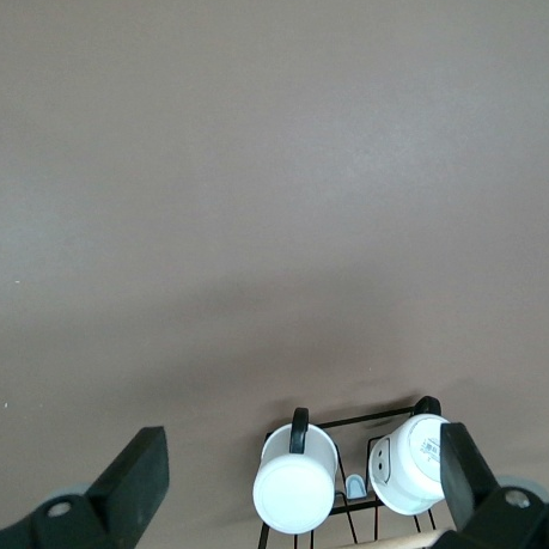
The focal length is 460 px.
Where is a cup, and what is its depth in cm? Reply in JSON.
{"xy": [293, 488], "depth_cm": 47.2}
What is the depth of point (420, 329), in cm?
62.0
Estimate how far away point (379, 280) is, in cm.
61.0
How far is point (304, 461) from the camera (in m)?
0.48
